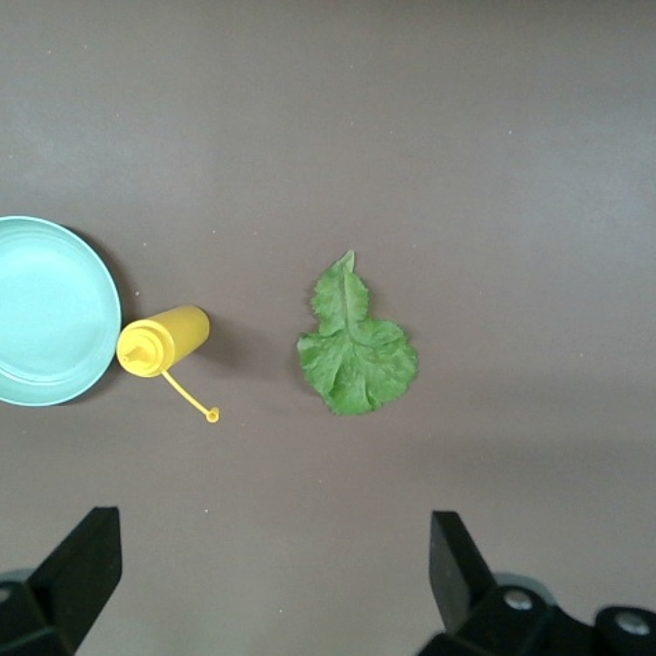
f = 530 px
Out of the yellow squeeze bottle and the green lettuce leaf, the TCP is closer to the yellow squeeze bottle.
